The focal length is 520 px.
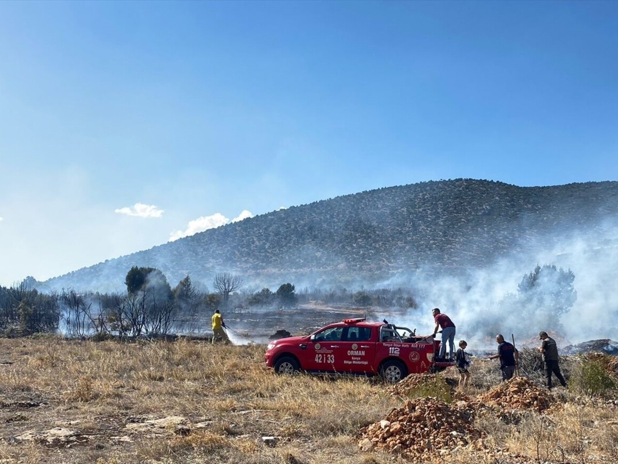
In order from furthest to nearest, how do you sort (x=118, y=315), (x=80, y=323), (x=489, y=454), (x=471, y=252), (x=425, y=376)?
1. (x=471, y=252)
2. (x=80, y=323)
3. (x=118, y=315)
4. (x=425, y=376)
5. (x=489, y=454)

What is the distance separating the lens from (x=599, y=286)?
36.5 m

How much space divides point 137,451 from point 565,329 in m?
29.6

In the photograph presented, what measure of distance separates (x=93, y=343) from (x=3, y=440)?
13300mm

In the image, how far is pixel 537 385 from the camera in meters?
11.2

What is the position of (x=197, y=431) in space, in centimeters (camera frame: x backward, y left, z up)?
(-742, 162, -288)

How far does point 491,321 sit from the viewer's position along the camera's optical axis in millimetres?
30346

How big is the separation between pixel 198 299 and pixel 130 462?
35.9m

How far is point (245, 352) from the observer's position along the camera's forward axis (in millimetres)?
16867

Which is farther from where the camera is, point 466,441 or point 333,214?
point 333,214

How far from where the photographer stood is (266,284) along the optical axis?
64.8 metres

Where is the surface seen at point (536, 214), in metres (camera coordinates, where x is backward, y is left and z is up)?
(-60.33, -26.30, 1.99)

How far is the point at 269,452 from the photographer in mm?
6577

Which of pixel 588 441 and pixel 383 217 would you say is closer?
pixel 588 441

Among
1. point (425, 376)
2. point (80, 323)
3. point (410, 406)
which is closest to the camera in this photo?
point (410, 406)

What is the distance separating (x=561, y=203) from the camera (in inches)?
2441

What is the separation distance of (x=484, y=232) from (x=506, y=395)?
2039 inches

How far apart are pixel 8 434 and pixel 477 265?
4859cm

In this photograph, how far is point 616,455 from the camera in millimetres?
6342

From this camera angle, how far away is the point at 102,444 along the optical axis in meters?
6.95

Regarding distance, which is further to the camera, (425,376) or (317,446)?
(425,376)

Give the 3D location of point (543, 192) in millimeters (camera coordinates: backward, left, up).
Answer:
(-66557, -29962, 5044)

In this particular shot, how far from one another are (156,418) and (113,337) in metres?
15.5
